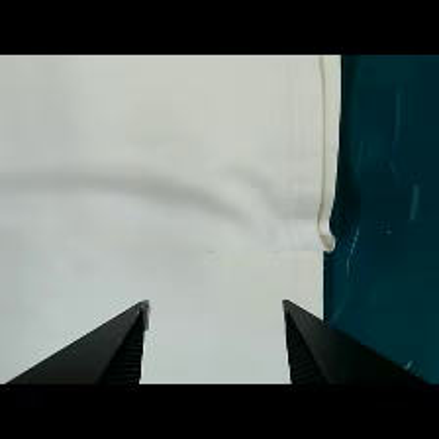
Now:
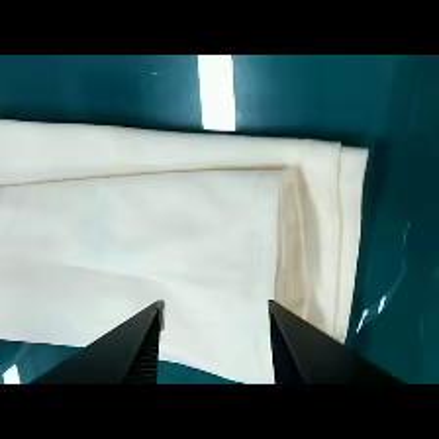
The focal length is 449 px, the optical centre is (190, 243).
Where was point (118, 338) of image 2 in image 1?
on the gripper
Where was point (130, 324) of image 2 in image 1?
on the gripper
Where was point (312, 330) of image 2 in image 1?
on the gripper
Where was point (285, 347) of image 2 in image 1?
on the gripper
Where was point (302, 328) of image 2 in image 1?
on the gripper
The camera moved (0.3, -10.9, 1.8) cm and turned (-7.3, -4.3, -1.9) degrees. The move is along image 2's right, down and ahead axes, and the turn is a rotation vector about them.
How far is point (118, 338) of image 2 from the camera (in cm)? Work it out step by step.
Same point in image 1: it moves with the camera, so can't triangulate
Estimated depth ~ 13.2 cm
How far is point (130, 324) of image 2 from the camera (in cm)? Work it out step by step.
Same point in image 1: it moves with the camera, so can't triangulate
Estimated depth ~ 14.4 cm
